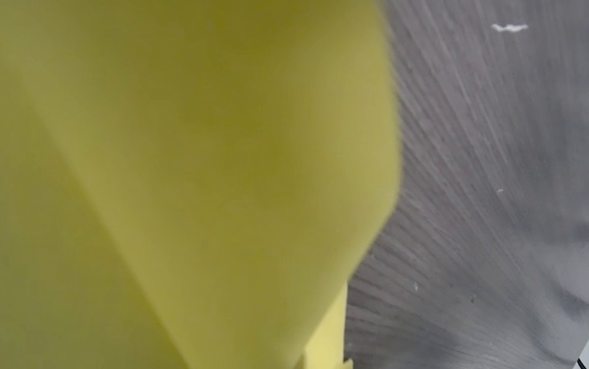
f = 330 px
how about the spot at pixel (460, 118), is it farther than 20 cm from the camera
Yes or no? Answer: No
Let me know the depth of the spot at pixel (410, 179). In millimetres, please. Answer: Roughly 100 mm
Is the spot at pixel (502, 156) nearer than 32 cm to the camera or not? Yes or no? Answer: Yes
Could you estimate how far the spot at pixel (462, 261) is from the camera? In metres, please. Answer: Roughly 0.141 m
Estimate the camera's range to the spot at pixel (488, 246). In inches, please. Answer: Roughly 6.0 in
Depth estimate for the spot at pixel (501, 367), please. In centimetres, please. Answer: Roughly 23.7 cm
